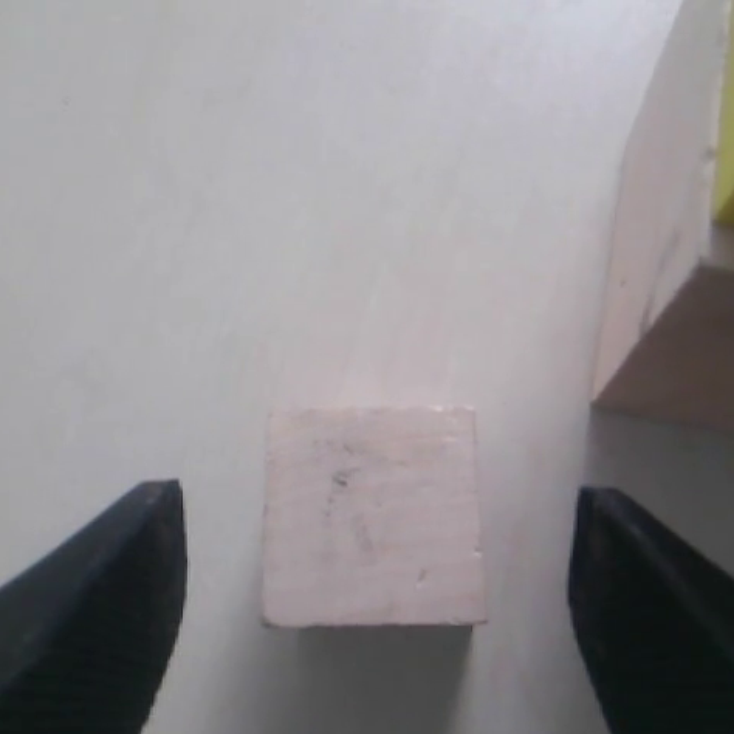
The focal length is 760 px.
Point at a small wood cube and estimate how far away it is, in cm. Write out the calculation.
Pixel: (372, 522)
Endpoints: (372, 410), (374, 625)
Size in pixels = √((374 − 372)² + (625 − 410)²) = 215 px
Real size ≈ 3.9 cm
Depth = focal length × real size / size in pixels = 760 × 3.9 / 215 = 13.8 cm
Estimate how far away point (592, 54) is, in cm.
21.9
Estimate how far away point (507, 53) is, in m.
0.22
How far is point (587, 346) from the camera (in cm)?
18.9
